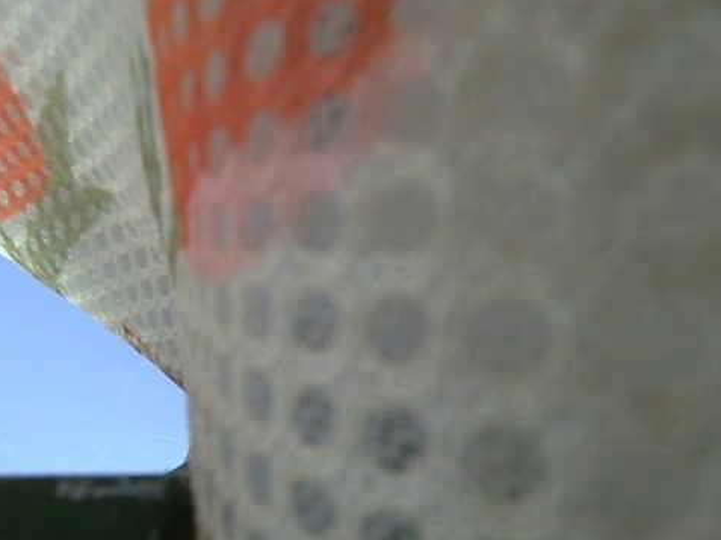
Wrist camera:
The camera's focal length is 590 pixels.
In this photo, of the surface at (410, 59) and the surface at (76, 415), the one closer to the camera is the surface at (410, 59).
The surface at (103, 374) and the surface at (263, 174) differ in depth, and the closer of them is the surface at (263, 174).
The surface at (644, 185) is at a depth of 41 mm.
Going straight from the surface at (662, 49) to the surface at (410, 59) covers 18 mm.
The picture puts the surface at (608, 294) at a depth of 40 mm.
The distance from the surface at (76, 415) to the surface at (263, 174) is 680 mm.
